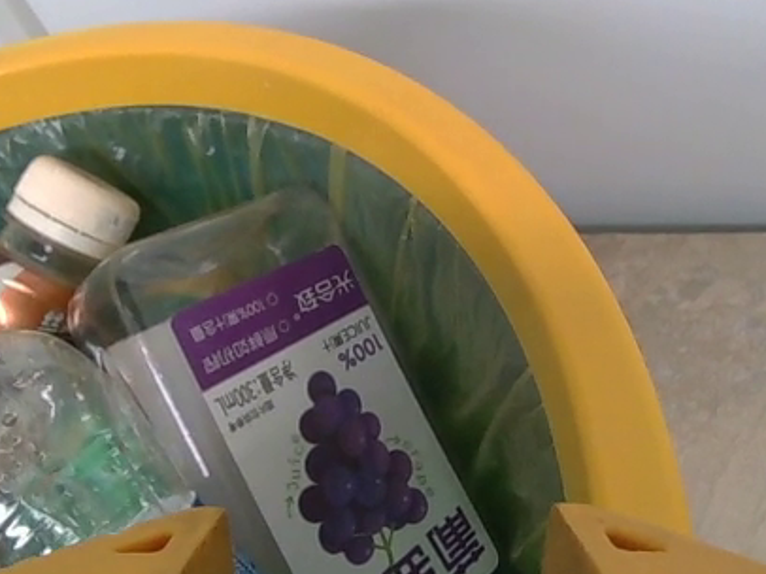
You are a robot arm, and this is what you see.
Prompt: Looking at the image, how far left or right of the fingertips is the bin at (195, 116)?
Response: left by 54 mm

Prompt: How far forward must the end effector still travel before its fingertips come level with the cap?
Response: 115 mm

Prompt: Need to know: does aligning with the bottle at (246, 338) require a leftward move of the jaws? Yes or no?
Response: yes

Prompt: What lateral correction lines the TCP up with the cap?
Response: left by 86 mm

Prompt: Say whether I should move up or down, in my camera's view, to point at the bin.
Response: up

